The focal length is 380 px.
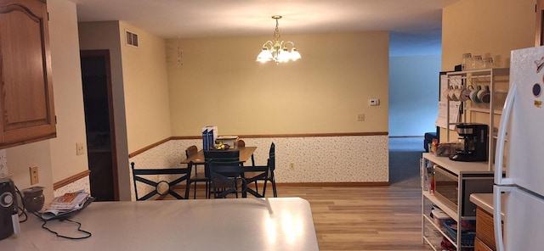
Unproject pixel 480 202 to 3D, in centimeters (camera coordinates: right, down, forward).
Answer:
(113, 42, 206)

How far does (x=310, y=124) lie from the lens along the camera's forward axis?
18.7 feet

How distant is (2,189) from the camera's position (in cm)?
186

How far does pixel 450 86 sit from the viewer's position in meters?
3.50

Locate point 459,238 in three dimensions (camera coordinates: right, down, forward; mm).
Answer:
(1312, 794, 2664)

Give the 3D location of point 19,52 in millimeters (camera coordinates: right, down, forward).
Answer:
(-1197, -345, 1808)

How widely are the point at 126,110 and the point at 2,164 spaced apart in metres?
2.25

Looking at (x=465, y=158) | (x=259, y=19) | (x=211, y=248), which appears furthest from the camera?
(x=259, y=19)

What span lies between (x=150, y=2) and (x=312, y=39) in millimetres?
2752

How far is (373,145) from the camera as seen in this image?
18.5 ft

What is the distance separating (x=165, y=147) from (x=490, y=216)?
4.49 metres

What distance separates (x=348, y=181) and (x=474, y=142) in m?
2.96

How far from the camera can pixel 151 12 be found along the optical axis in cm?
376

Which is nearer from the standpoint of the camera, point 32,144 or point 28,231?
point 28,231

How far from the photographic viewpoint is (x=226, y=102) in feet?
18.9

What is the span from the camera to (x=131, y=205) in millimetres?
2240

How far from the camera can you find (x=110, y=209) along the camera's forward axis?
219cm

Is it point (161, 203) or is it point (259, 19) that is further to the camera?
point (259, 19)

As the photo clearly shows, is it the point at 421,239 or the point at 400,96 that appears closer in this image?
the point at 421,239

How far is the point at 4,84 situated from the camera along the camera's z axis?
1.70 m

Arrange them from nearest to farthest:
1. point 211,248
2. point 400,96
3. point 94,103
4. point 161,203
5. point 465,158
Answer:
1. point 211,248
2. point 161,203
3. point 465,158
4. point 94,103
5. point 400,96

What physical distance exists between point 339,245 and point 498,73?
6.46 feet

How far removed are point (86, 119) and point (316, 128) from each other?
10.7 feet
